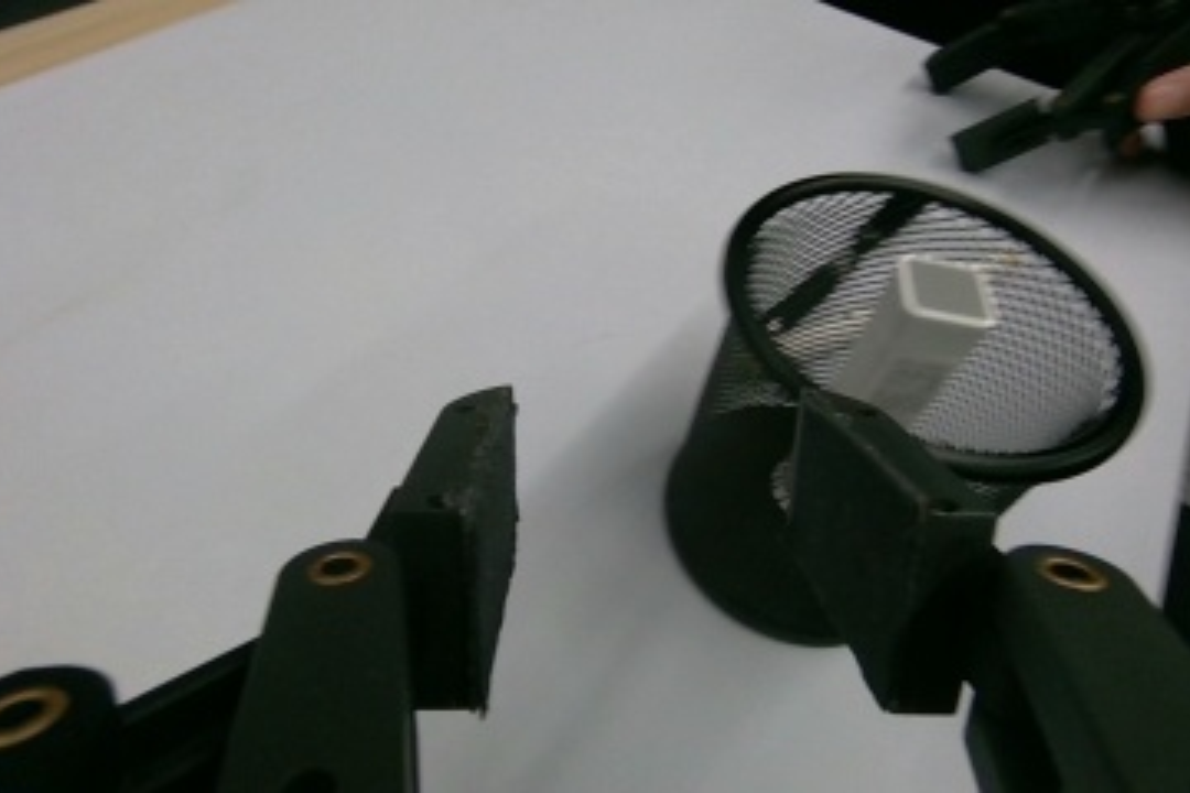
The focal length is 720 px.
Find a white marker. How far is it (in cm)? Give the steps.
Location: (917, 332)
Opposite edges: (874, 309), (962, 362)
Size in pixels = √((962 - 874)² + (362 - 309)²) = 103 px
Actual size ≈ 2.2 cm
Distance from the camera = focal length × actual size / size in pixels = 720 × 2.2 / 103 = 15.4 cm
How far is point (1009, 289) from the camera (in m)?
0.175
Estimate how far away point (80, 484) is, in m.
0.214
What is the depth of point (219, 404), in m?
0.235
